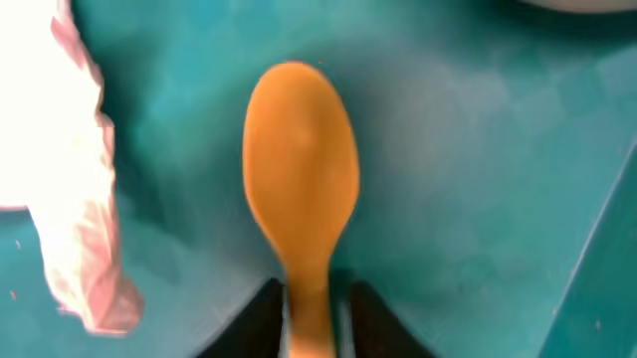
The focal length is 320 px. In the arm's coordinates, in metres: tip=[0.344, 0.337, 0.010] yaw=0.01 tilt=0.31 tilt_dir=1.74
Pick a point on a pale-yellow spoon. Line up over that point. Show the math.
Pale-yellow spoon: pixel (302, 189)
Spot straight below the gripper: (315, 293)
Error right in the image ≈ -0.004 m
Error up in the image ≈ 0.032 m
Image right, in the arm's axes = (cos(yaw), sin(yaw)) = (cos(0.01), sin(0.01)) = (1.000, 0.010)
Image up, in the arm's axes = (-sin(yaw), cos(yaw)) = (-0.010, 1.000)
Move = error right · image right + error up · image up = -0.004 · (1.000, 0.010) + 0.032 · (-0.010, 1.000) = (-0.004, 0.032) m
Target = tip + move = (0.344, 0.337) + (-0.004, 0.032) = (0.340, 0.369) m
Distance to move = √((-0.004)² + 0.032²) = 0.032 m
Lined up already (within 0.02 m)? 0.032 ≥ 0.02, so no
